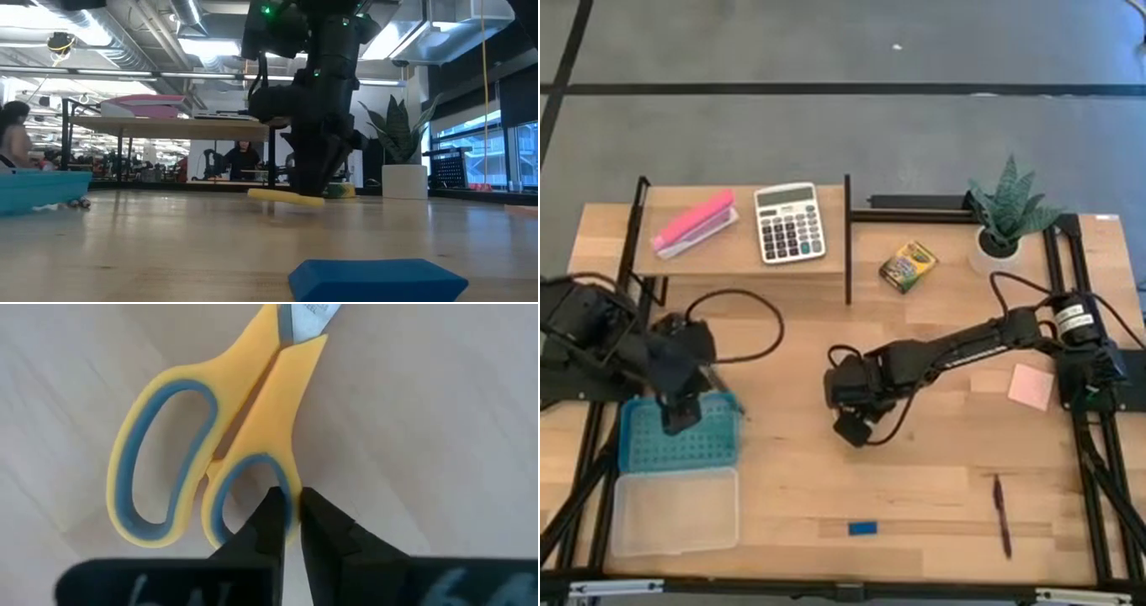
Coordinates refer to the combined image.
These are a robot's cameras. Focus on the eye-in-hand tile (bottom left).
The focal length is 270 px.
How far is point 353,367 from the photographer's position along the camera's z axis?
10.3cm

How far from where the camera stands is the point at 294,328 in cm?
9.6

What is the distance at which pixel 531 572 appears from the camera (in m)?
0.033

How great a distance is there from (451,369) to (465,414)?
0.018m

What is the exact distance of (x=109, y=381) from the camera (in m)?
0.112

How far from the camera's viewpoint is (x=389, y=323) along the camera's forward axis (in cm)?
9.9

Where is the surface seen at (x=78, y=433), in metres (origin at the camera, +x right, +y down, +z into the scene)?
(-0.083, -0.010, 0.118)

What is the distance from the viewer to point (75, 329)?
109 millimetres

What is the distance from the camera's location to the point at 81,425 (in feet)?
0.383

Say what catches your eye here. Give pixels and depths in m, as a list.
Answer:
- yellow-handled scissors [210,437]: 0.097 m

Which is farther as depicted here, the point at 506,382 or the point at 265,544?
the point at 506,382

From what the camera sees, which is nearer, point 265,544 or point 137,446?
point 265,544

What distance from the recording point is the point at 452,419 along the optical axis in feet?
0.340

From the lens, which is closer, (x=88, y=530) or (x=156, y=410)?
(x=156, y=410)

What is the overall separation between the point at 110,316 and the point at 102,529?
94mm

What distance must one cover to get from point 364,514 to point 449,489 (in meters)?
0.035

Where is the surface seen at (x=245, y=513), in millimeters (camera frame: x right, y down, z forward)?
(-9, 25, 118)

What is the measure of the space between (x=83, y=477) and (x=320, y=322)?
0.120m
